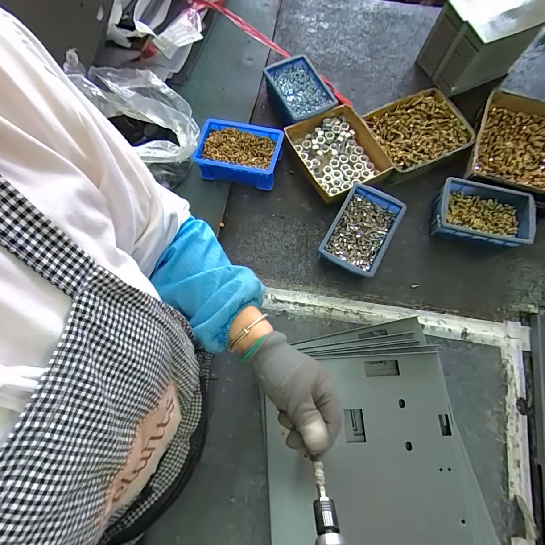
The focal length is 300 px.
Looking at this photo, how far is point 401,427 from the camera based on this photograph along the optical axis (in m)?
0.389

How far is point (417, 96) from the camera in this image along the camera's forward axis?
569 mm

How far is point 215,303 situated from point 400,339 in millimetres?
276

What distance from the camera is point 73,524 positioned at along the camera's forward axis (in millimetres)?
175

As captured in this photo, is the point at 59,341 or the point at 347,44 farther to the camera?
the point at 347,44

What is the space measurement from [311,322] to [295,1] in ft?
2.488

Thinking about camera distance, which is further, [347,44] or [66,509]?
[347,44]

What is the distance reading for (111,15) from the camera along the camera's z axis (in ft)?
1.622

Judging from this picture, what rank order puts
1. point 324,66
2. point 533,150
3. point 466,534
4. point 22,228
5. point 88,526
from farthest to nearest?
1. point 324,66
2. point 533,150
3. point 466,534
4. point 88,526
5. point 22,228

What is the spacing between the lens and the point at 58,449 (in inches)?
6.37

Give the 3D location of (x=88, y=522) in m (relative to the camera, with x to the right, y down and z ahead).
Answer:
(-0.117, 0.158, 0.189)

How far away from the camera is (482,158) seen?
562mm

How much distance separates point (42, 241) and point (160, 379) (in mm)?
132

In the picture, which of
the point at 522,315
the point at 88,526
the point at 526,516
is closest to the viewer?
the point at 88,526

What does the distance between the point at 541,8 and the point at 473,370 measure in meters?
0.642

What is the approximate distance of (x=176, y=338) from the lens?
0.854 feet

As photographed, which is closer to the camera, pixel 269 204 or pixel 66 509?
pixel 66 509

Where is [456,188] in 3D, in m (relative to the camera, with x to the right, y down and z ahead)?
(0.317, -0.145, 0.515)

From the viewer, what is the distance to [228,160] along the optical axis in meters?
0.529

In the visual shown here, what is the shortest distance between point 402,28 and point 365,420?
0.807m

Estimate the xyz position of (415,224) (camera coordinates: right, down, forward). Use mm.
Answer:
(257, -86, 535)

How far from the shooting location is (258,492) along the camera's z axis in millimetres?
418

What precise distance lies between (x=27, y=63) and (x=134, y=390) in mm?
204
